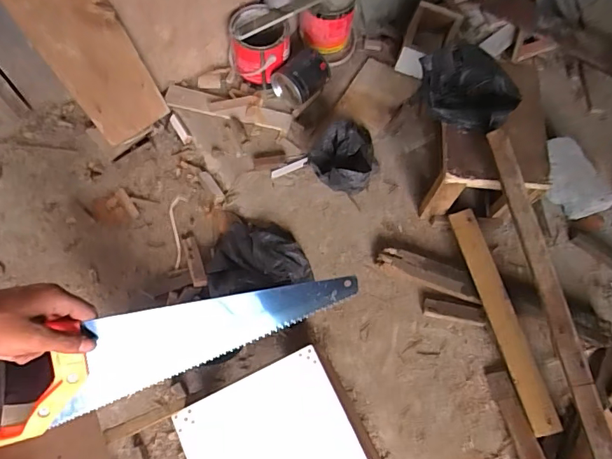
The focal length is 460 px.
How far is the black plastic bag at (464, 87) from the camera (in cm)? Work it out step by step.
Edge pixels: (419, 94), (521, 94)
Physical span ≈ 21.9 cm
Span in the image = 521 − 419 = 102 px
Distance from the camera = focal length × physical span / span in the image = 460 × 21.9 / 102 = 98.8 cm
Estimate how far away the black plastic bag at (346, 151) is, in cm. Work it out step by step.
Edge pixels: (365, 127), (323, 183)
Physical span ≈ 17.2 cm
Span in the image = √((365 − 323)² + (183 − 127)²) = 70 px
Distance from the camera = focal length × physical span / span in the image = 460 × 17.2 / 70 = 113.0 cm
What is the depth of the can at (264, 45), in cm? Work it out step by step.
Edge pixels: (259, 3), (259, 85)
Physical span ≈ 22.0 cm
Span in the image = 85 − 3 = 82 px
Distance from the camera = focal length × physical span / span in the image = 460 × 22.0 / 82 = 123.4 cm
